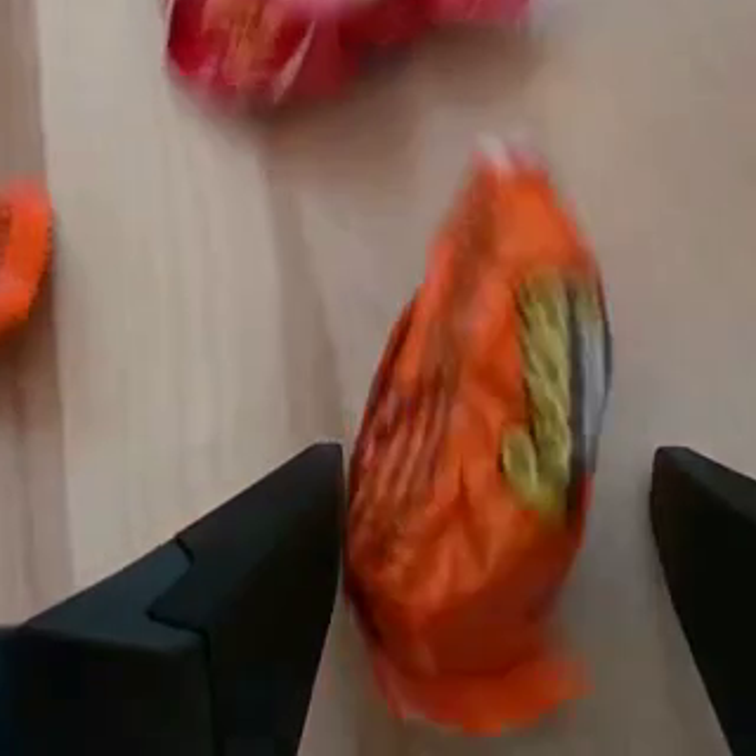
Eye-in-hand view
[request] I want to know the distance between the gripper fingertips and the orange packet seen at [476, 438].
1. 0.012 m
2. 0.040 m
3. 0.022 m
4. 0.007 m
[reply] 3
